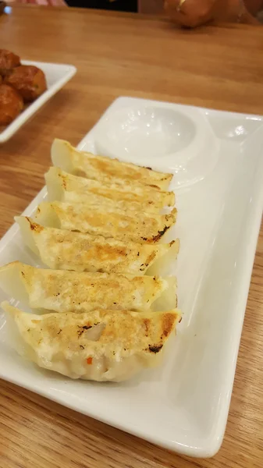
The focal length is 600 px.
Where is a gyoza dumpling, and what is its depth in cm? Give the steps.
Position in the image: (94, 250)
Opposite edges: (23, 238), (172, 261)
Size in pixels = √((172 - 23)² + (261 - 238)²) = 151 px
True size ≈ 8.4 cm
Distance = focal length × true size / size in pixels = 600 × 8.4 / 151 = 33.4 cm
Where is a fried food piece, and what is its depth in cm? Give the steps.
Position in the image: (27, 81)
Opposite edges: (10, 72), (44, 90)
Size in pixels = √((44 - 10)² + (90 - 72)²) = 38 px
True size ≈ 3.2 cm
Distance = focal length × true size / size in pixels = 600 × 3.2 / 38 = 50.5 cm
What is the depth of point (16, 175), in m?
0.437
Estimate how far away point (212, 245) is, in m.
0.358
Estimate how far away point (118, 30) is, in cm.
66.4
